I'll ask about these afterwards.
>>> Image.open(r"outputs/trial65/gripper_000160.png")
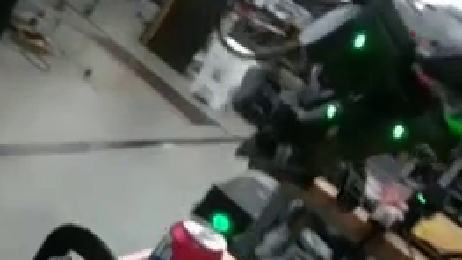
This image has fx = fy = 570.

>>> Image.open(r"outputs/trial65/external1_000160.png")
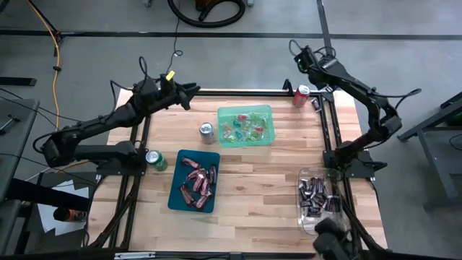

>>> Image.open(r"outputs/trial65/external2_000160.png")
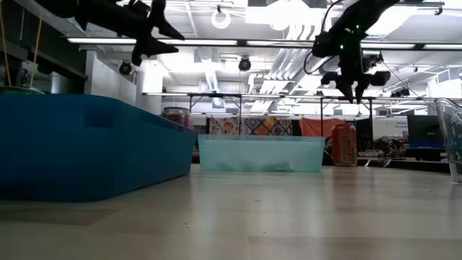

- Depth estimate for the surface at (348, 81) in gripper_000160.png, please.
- That's 0.50 m.
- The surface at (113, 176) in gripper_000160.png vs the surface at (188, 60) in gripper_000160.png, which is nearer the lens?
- The surface at (113, 176) in gripper_000160.png is in front.
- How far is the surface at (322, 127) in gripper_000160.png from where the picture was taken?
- The surface at (322, 127) in gripper_000160.png sits about 0.54 m away.
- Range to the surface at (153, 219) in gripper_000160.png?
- It's roughly 2.93 m from the lens.
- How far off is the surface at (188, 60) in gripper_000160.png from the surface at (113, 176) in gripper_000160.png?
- Roughly 2.86 m.
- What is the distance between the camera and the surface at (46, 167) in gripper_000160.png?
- Its depth is about 2.69 m.
